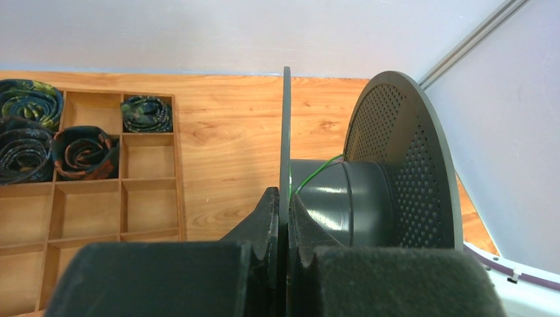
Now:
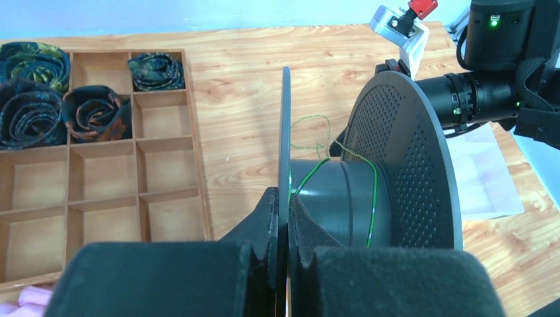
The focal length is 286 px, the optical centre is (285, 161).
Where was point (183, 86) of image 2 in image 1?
[171, 130]
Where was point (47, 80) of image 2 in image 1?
[38, 116]
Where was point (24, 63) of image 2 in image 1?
[17, 98]
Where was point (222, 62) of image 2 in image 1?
[209, 106]
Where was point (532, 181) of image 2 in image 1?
[479, 230]
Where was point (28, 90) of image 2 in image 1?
[19, 127]
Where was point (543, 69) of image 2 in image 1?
moved
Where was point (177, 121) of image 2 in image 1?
[161, 161]
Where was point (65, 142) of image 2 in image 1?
[50, 179]
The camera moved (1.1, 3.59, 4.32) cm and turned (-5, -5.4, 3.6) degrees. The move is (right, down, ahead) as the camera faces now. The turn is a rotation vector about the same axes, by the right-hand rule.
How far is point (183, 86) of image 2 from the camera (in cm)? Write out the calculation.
Match in image 1: (171, 130)
Lens distortion: small
Corrected for the turn = (171, 130) rotated by (5, 5.4, -3.6) degrees = (198, 112)
Shift in y = 112 - 86 = 26 px
Pixels from centre = 112 - 161 = -49 px
Depth = (focal length · move down - pixels from centre · move ahead) / shift = (286 · 3.59 - (-49) · 4.32) / 26 = (1026.74 - (-211.68)) / 26 = 1238.42 / 26 = 47.6 cm
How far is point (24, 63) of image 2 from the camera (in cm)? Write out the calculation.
Match in image 1: (17, 98)
Lens distortion: small
Corrected for the turn = (17, 98) rotated by (5, 5.4, -3.6) degrees = (55, 93)
Shift in x = 55 - 24 = 31 px
Pixels from centre = 55 - 285 = -230 px
Depth = (focal length · move right - pixels from centre · move ahead) / shift = (286 · 1.1 - (-230) · 4.32) / 31 = (314.6 - (-993.6)) / 31 = 1308.2 / 31 = 42.2 cm
